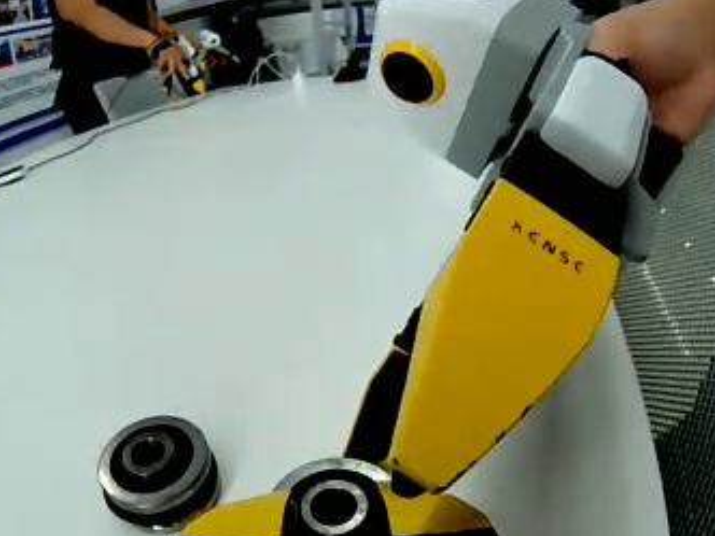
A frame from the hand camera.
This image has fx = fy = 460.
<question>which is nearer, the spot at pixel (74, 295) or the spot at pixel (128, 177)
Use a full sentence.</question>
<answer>Between the spot at pixel (74, 295) and the spot at pixel (128, 177), the one closer to the camera is the spot at pixel (74, 295).</answer>
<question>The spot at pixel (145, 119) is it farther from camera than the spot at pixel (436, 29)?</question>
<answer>yes</answer>
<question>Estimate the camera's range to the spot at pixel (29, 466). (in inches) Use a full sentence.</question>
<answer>The camera sees the spot at pixel (29, 466) at a depth of 5.7 in.</answer>
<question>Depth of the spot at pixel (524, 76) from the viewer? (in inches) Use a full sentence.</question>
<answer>The depth of the spot at pixel (524, 76) is 5.3 in.</answer>
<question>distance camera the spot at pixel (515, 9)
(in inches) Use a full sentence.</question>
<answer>The camera sees the spot at pixel (515, 9) at a depth of 5.1 in.</answer>
